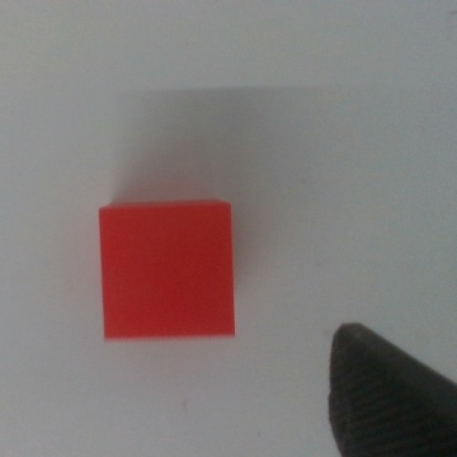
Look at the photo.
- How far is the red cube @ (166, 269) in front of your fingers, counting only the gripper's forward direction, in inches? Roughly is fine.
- 3 in.
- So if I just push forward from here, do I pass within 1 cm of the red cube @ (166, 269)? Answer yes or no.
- No.
